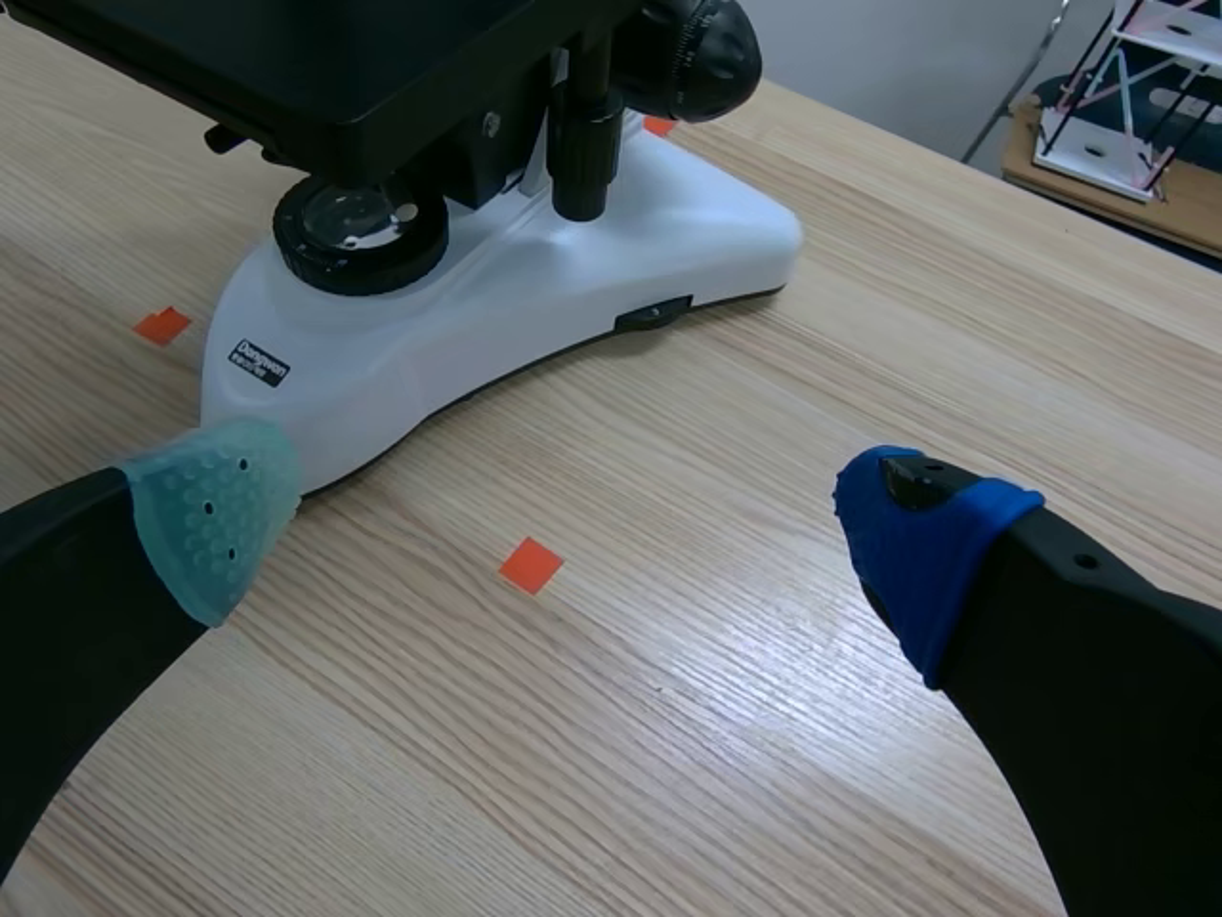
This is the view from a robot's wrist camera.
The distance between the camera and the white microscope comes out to 0.302 metres.
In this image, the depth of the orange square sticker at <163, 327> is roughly 0.351 metres.
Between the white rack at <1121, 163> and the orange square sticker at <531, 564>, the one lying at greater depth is the white rack.
